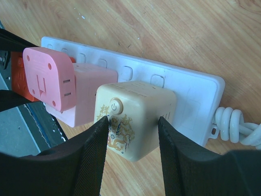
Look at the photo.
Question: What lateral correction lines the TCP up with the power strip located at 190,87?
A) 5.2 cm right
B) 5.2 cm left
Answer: A

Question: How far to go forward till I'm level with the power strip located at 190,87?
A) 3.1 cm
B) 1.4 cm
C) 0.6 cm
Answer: A

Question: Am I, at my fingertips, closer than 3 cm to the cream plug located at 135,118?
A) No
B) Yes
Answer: B

